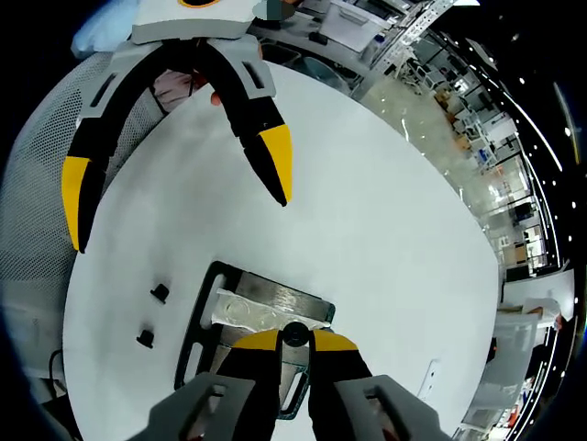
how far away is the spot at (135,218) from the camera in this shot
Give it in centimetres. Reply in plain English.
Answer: Looking through the camera, the spot at (135,218) is about 15.2 cm away.
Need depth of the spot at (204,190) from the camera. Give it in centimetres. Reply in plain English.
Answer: The distance between the camera and the spot at (204,190) comes out to 18.6 cm.
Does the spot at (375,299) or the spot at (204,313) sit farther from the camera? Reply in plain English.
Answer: Of the pair the spot at (375,299) and the spot at (204,313), the one farther out is the spot at (375,299).
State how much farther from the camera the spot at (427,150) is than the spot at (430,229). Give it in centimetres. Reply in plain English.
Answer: Behind the spot at (430,229), at a greater camera distance, sits the spot at (427,150), by 170.9 cm.
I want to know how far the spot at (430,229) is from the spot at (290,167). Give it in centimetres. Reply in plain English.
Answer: From the spot at (430,229) to the spot at (290,167) it is 32.4 cm.
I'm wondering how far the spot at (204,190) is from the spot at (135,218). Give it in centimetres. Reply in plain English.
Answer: The real-world distance between the spot at (135,218) and the spot at (204,190) is approximately 8.5 cm.
